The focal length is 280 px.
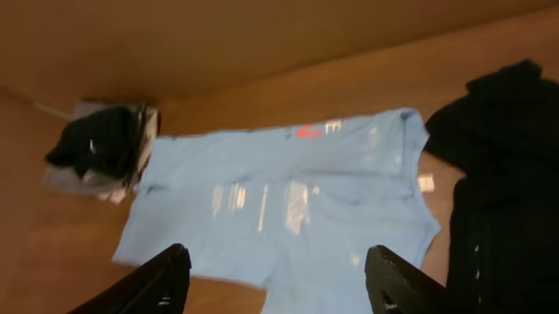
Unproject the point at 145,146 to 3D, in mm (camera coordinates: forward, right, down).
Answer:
(807, -376, -28)

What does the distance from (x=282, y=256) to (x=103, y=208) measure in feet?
1.836

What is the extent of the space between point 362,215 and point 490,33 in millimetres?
461

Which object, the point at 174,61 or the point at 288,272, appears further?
the point at 174,61

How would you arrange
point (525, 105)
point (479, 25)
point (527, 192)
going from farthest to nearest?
1. point (479, 25)
2. point (525, 105)
3. point (527, 192)

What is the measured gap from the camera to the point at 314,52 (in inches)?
26.94

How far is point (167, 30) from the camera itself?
2.001 feet

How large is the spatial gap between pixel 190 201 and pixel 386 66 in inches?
21.97

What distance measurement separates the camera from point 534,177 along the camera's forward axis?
434 mm

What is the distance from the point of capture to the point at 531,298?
14.95 inches

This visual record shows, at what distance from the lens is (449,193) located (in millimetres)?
494

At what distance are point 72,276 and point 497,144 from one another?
1009 mm

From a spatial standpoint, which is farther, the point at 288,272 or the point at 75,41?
the point at 75,41

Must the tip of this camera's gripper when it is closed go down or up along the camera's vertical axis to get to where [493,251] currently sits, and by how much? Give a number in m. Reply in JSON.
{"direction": "down", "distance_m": 0.109}

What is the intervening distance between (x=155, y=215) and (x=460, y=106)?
72.6 centimetres

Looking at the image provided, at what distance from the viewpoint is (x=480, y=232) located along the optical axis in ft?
1.428

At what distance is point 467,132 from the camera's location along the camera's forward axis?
0.503 meters

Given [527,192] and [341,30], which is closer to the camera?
[527,192]

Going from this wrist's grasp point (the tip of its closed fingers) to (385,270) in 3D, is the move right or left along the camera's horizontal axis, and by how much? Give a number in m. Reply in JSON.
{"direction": "right", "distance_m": 0.031}

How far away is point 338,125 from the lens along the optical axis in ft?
2.051

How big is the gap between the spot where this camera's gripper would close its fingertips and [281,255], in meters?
0.494

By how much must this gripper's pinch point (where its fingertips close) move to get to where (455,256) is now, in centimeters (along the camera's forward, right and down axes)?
(35.4, 28.6, 12.7)

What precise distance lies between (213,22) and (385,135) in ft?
1.405

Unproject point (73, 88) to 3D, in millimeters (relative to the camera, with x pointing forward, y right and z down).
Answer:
(808, -585, -194)

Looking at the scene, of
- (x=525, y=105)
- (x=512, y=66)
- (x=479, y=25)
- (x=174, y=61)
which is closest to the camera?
(x=525, y=105)

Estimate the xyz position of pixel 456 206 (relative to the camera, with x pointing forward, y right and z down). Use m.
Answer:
(0.475, 0.303, 0.085)

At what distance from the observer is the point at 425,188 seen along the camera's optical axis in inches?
20.13
